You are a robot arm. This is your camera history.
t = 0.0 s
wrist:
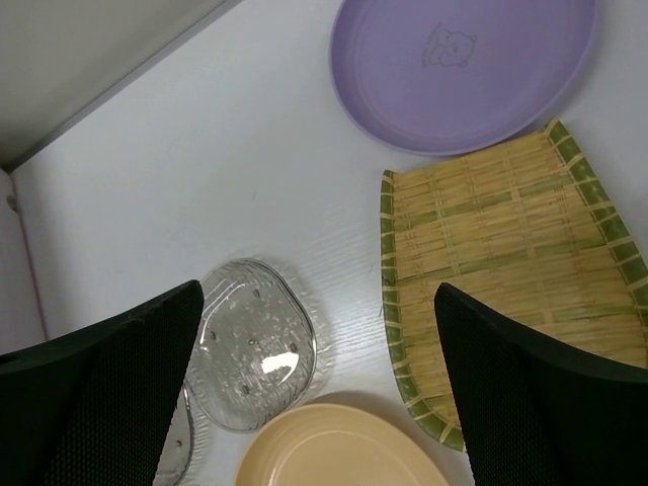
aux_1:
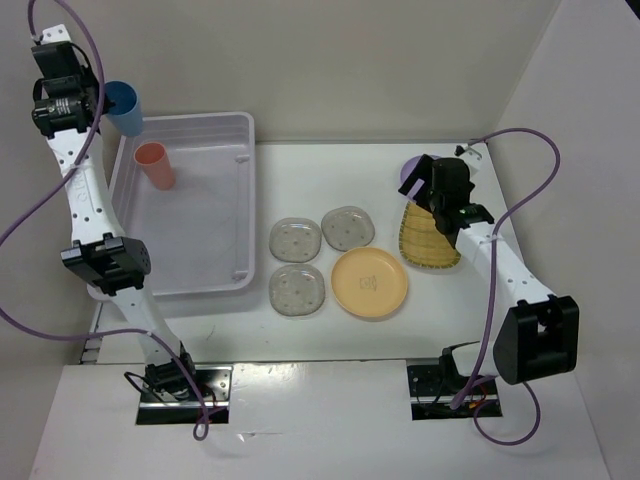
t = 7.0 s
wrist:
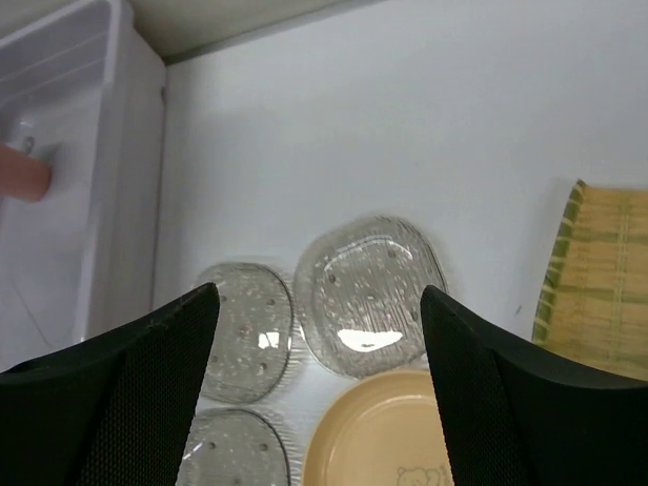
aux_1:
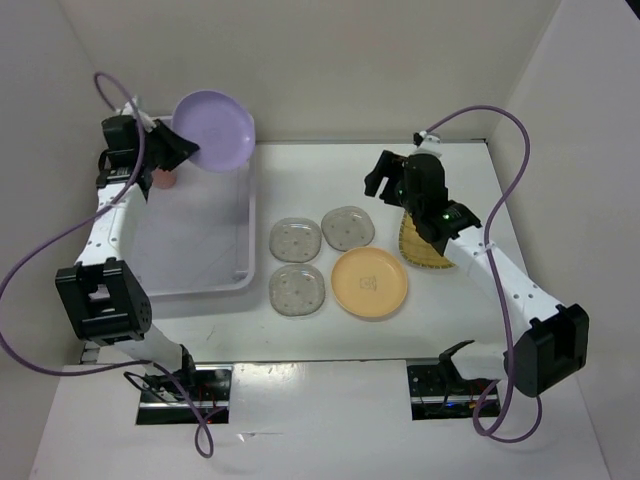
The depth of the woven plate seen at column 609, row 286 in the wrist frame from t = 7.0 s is 0.30 m.
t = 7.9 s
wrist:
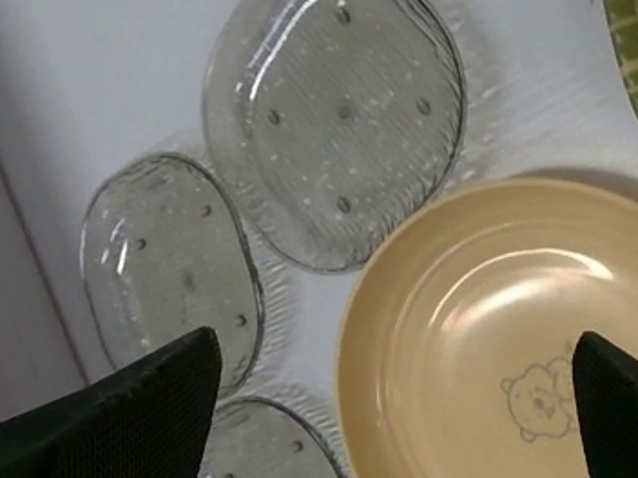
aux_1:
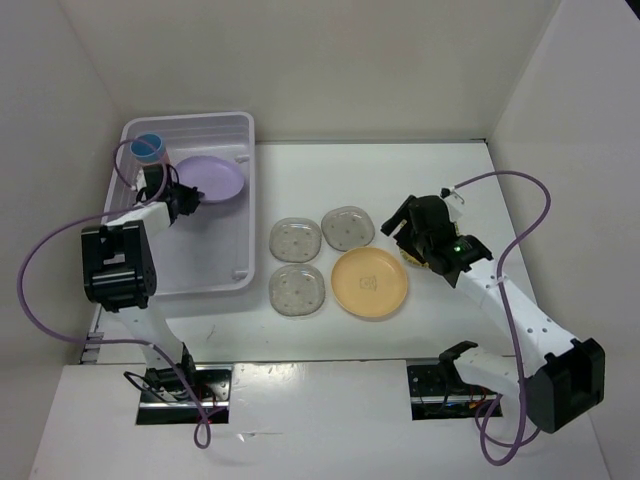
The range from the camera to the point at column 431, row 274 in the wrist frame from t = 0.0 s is 0.30 m.
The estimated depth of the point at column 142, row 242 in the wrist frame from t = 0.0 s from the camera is 0.44 m.
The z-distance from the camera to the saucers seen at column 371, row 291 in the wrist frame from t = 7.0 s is 0.40 m.
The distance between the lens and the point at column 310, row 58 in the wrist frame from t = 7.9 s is 0.36 m.
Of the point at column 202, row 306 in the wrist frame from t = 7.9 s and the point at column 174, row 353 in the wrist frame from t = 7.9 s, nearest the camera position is the point at column 174, row 353 in the wrist frame from t = 7.9 s.
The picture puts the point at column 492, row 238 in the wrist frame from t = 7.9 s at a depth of 0.29 m.
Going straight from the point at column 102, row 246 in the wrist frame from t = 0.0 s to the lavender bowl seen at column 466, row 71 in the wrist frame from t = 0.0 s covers 0.43 m.
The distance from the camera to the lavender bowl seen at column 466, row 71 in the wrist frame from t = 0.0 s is 0.32 m.
